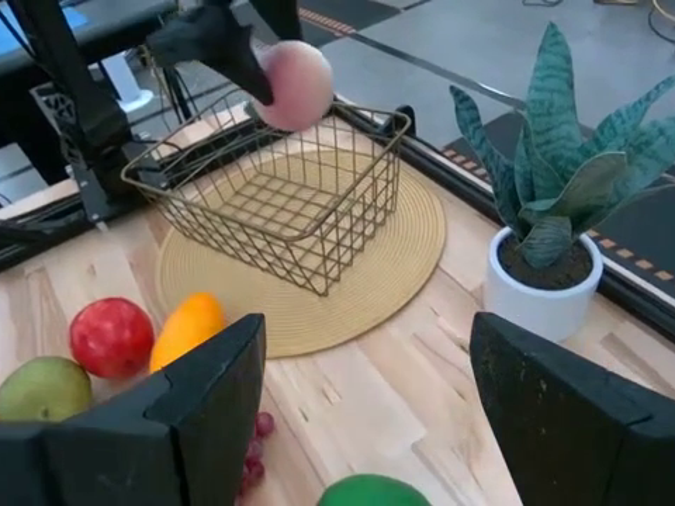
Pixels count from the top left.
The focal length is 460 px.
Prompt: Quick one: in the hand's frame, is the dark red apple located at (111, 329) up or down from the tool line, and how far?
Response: down by 169 mm

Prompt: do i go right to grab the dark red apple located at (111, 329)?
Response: no

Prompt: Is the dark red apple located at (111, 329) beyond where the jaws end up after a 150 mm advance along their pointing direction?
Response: yes

